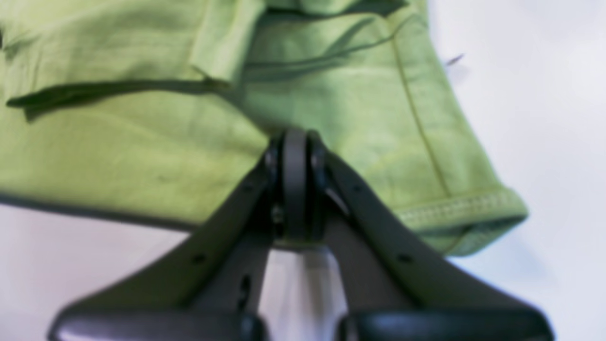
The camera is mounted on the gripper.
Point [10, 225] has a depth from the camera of 114 millimeters.
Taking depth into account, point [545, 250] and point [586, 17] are 123 millimeters apart.
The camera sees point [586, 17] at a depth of 131 millimeters.
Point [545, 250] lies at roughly 113 millimeters from the camera.
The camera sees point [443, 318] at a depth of 37 millimeters.
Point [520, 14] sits 133 millimeters from the camera.
